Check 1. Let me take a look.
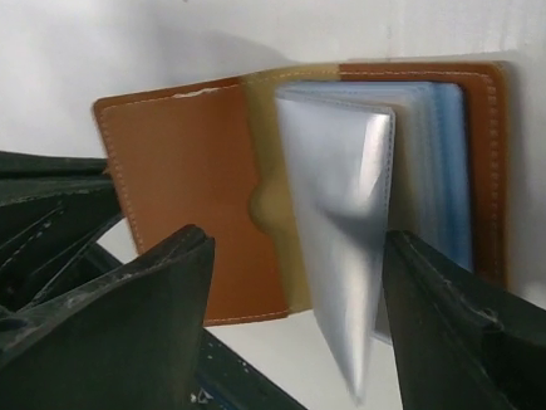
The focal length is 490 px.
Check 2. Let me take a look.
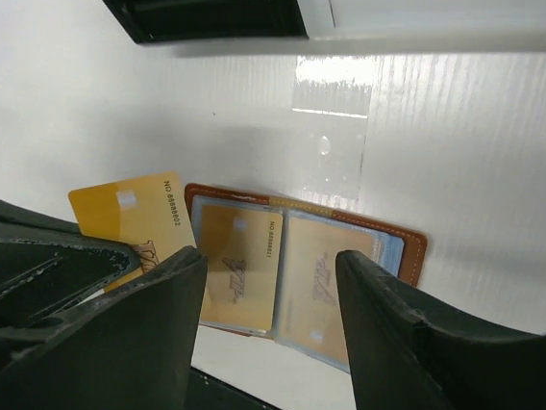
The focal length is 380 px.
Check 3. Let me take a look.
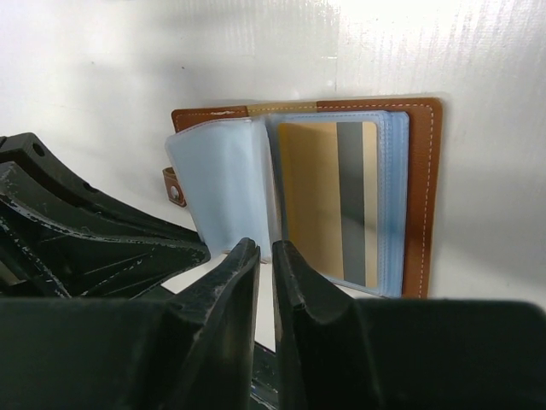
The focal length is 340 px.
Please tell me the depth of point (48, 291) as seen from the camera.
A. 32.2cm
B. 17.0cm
B

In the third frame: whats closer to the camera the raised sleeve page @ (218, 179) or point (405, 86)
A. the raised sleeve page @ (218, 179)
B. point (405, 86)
B

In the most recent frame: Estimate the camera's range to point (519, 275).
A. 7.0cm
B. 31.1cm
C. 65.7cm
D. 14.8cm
D

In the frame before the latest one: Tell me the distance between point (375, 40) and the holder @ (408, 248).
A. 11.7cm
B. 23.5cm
A

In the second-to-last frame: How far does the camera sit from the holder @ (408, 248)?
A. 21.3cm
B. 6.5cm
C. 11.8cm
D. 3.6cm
A

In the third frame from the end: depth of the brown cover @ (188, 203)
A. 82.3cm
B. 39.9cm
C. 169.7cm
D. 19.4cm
D

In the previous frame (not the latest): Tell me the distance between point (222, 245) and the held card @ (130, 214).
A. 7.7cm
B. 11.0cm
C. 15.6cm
A

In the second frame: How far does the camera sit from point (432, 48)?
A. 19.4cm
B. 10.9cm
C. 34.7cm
A

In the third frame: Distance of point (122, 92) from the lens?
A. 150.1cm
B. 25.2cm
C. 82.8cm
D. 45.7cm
B

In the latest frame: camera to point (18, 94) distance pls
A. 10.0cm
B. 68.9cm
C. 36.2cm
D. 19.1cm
C

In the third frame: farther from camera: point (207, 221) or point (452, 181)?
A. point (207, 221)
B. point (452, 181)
A

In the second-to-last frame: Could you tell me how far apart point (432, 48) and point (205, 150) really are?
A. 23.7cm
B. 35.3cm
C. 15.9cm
C

